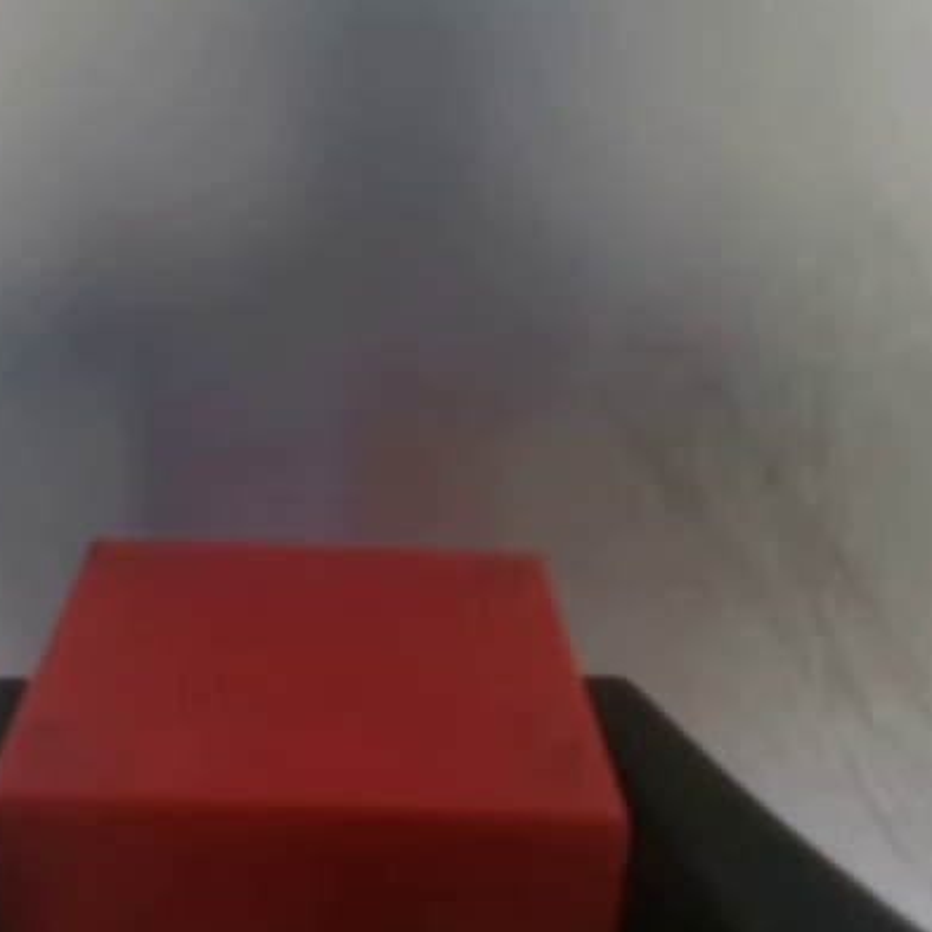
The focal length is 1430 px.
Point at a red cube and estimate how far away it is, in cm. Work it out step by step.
Pixel: (270, 743)
Endpoints: (5, 741), (602, 741)
Apparent span = 602 - 5 = 597 px
Actual span ≈ 4.0 cm
Depth = focal length * actual span / apparent span = 1430 * 4.0 / 597 = 9.6 cm
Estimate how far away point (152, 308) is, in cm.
14.6
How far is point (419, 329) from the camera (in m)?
0.145
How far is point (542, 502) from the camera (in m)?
0.150
